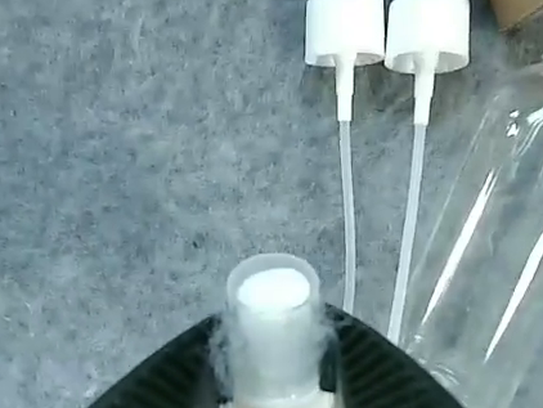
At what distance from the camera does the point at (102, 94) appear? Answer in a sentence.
The camera is 18.9 cm from the point at (102, 94).
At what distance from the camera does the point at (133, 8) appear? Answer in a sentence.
The camera is 18.6 cm from the point at (133, 8).
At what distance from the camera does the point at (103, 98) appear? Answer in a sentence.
The camera is 19.0 cm from the point at (103, 98).
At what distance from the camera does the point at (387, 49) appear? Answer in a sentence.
The camera is 16.5 cm from the point at (387, 49).
